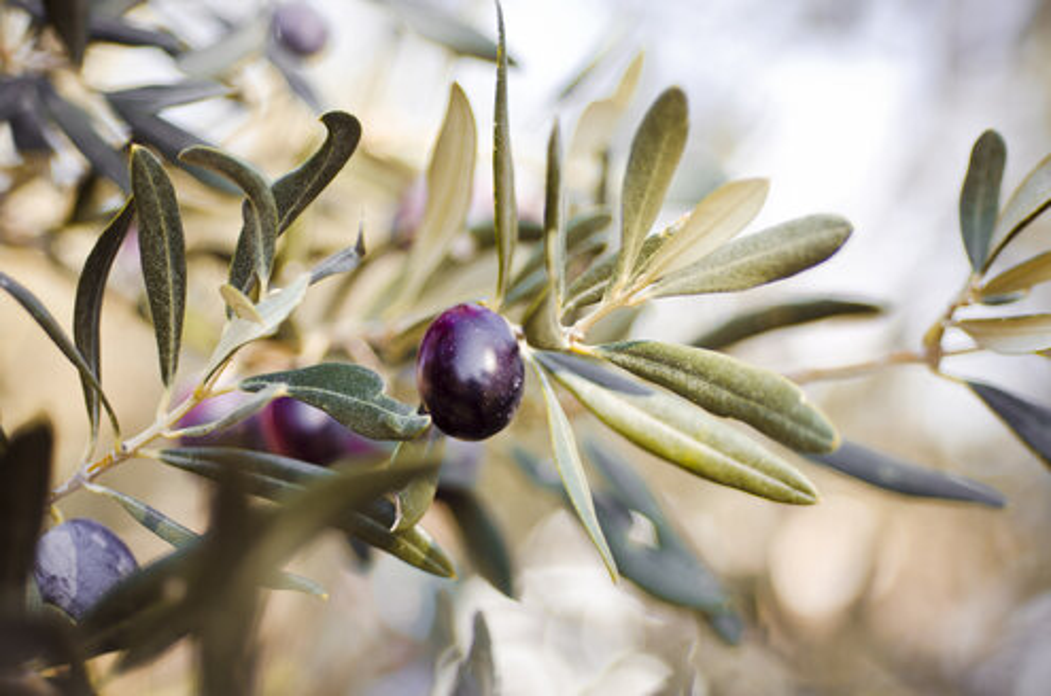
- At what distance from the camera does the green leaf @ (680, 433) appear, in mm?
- Estimated at 147 mm.
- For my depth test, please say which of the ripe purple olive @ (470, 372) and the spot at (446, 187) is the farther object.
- The spot at (446, 187).
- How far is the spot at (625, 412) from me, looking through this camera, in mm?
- Depth: 152 mm.
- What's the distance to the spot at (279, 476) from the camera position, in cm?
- 15.6 cm.
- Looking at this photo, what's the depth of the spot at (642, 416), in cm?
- 15.0 cm, roughly.
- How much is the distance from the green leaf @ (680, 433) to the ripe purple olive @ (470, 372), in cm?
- Approximately 3.3 cm.
